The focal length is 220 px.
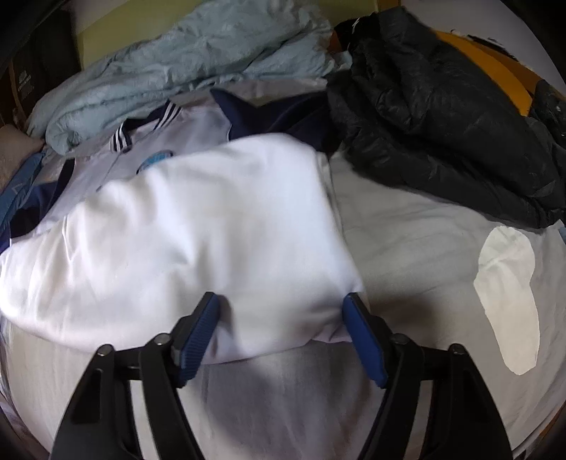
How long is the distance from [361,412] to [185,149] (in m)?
0.315

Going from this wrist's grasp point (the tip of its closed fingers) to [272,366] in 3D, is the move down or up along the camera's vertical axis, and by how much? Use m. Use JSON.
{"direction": "down", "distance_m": 0.030}

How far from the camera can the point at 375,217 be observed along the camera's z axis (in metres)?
0.154

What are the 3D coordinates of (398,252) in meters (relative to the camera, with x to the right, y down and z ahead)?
(0.080, 0.009, 0.133)

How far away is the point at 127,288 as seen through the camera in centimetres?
12.5

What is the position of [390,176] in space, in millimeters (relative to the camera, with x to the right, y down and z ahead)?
(85, -50, 150)

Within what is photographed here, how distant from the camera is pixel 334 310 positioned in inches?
4.40

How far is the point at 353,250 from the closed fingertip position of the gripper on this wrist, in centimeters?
5.7

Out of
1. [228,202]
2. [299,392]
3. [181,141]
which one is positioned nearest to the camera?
[299,392]

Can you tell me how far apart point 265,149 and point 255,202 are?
4.1cm

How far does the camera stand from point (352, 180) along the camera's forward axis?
181mm

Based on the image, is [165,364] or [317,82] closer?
[165,364]

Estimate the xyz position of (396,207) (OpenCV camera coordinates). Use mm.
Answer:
(92, -26, 156)

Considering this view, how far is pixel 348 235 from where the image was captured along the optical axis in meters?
0.149

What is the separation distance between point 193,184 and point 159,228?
0.041 metres

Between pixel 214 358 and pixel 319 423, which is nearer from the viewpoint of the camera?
pixel 319 423

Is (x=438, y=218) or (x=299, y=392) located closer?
(x=299, y=392)

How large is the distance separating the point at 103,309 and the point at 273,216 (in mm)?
148

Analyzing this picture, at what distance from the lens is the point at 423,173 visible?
13.9 centimetres

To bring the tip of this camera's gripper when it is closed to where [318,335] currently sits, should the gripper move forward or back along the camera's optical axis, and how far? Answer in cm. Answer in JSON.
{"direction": "back", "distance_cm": 2.1}

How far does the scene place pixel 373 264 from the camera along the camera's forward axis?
0.132 metres

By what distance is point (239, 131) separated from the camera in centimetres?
22.9

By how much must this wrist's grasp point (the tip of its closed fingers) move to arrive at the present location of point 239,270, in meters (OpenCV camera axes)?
(-0.025, -0.019, -0.005)

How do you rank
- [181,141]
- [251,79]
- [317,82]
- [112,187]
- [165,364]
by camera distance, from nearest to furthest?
[165,364] → [112,187] → [181,141] → [317,82] → [251,79]

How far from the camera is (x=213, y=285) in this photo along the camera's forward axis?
120 millimetres

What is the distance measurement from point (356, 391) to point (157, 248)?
0.153m

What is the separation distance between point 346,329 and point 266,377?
5.0 cm
